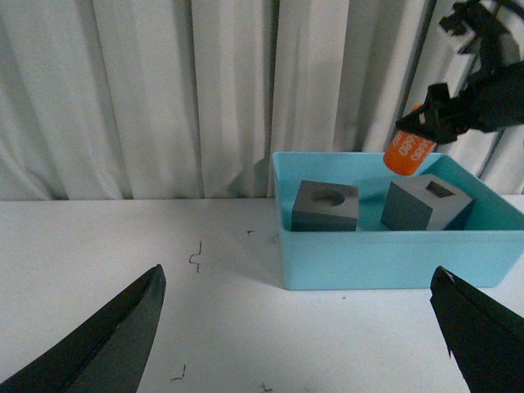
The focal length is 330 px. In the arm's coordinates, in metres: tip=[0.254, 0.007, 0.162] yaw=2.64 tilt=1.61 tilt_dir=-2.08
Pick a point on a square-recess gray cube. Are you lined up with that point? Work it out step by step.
Square-recess gray cube: pixel (326, 206)
Spot straight below the gripper: below the picture
Gap right in the picture ≈ 0.086 m
Gap up in the picture ≈ 0.308 m
Picture right, in the arm's axes = (cos(yaw), sin(yaw)) = (cos(2.64), sin(2.64)) = (-0.877, 0.481)
Picture up, in the arm's axes = (-sin(yaw), cos(yaw)) = (-0.481, -0.877)
Move = gap right × picture right + gap up × picture up = 0.086 × (-0.877, 0.481) + 0.308 × (-0.481, -0.877) = (-0.224, -0.229) m
Goal = tip + move = (0.254, 0.007) + (-0.224, -0.229) = (0.030, -0.222) m
Distance to move = √((-0.224)² + (-0.229)²) = 0.320 m
Lined up (within 0.02 m)? 0.320 ≥ 0.02, so no
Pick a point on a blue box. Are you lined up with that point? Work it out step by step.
Blue box: pixel (315, 265)
Spot straight below the gripper: below the picture
Gap right in the picture ≈ 0.067 m
Gap up in the picture ≈ 0.243 m
Picture right, in the arm's axes = (cos(yaw), sin(yaw)) = (cos(2.64), sin(2.64)) = (-0.877, 0.481)
Picture up, in the arm's axes = (-sin(yaw), cos(yaw)) = (-0.481, -0.877)
Move = gap right × picture right + gap up × picture up = 0.067 × (-0.877, 0.481) + 0.243 × (-0.481, -0.877) = (-0.176, -0.181) m
Goal = tip + move = (0.254, 0.007) + (-0.176, -0.181) = (0.078, -0.174) m
Distance to move = √((-0.176)² + (-0.181)²) = 0.252 m
Lined up (within 0.02 m)? 0.252 ≥ 0.02, so no
